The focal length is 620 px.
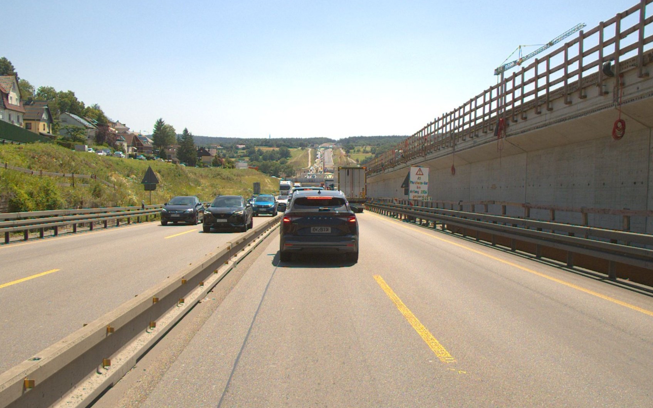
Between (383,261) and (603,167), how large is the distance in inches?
392

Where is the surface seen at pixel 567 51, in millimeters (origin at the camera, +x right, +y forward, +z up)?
(7822, 20241, 4726)

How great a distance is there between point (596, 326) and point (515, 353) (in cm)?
185

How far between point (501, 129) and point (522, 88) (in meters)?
2.87

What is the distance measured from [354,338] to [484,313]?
2423mm

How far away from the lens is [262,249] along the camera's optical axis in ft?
56.4

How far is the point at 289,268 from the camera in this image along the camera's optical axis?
12914mm

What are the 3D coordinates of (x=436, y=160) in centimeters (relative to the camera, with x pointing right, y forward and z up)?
(777, 4416, 291)

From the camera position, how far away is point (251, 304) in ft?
28.6

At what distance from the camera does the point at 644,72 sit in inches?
620

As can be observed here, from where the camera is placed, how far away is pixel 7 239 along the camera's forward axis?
68.4 feet

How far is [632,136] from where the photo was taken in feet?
60.6

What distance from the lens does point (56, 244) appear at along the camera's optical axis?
61.9 feet

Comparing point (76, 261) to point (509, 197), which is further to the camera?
point (509, 197)

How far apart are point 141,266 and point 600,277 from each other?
9287 millimetres

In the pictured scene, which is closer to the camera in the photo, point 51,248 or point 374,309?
point 374,309

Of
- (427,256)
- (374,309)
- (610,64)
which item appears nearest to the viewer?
(374,309)

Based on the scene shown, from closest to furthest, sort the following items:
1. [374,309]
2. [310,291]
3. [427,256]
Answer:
[374,309] → [310,291] → [427,256]

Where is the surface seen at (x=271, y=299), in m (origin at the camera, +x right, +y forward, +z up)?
(-0.81, 9.24, -1.35)

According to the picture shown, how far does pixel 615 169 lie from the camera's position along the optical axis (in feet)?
64.0

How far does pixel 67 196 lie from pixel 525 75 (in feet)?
69.5

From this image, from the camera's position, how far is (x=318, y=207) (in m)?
13.5

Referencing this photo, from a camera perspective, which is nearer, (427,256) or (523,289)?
(523,289)
